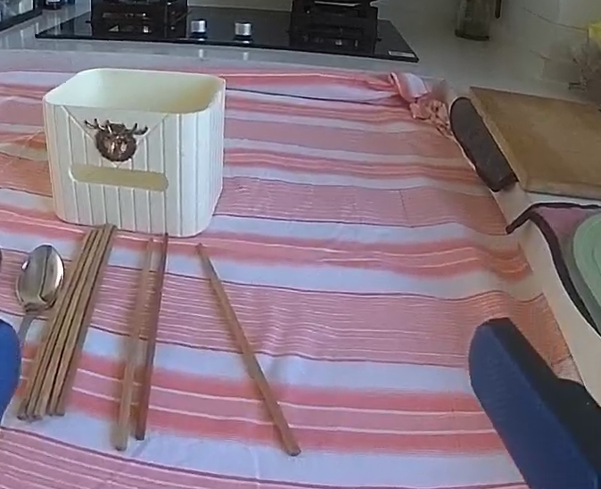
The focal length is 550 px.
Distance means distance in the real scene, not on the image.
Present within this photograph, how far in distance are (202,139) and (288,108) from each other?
0.38 m

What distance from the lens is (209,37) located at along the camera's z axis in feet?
3.20

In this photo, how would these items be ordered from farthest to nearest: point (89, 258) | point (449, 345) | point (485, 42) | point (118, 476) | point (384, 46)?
point (485, 42) > point (384, 46) > point (89, 258) > point (449, 345) > point (118, 476)

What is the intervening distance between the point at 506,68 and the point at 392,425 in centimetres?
87.4

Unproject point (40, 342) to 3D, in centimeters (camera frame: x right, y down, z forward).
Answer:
(-18.6, 7.7, 36.3)

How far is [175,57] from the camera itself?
0.86 m

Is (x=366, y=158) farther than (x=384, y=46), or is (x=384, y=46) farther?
(x=384, y=46)

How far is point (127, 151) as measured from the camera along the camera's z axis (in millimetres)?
459

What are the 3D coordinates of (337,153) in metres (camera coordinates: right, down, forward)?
(0.049, -0.118, 0.703)

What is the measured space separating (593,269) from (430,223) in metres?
0.20

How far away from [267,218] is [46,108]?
0.24m

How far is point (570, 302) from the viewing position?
0.39m

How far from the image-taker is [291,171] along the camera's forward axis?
2.091 feet

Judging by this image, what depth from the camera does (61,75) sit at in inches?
32.99

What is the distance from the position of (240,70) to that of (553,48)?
0.59m

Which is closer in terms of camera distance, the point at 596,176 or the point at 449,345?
the point at 449,345

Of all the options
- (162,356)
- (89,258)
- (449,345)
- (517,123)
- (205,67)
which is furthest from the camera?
(205,67)

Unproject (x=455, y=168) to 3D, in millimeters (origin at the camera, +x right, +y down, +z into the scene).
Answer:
(201, -93, 684)

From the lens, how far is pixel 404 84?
841 mm

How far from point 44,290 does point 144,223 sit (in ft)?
0.42

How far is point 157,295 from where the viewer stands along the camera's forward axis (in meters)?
0.43

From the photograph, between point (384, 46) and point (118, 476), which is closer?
point (118, 476)

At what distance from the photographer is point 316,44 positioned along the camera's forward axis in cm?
99.4
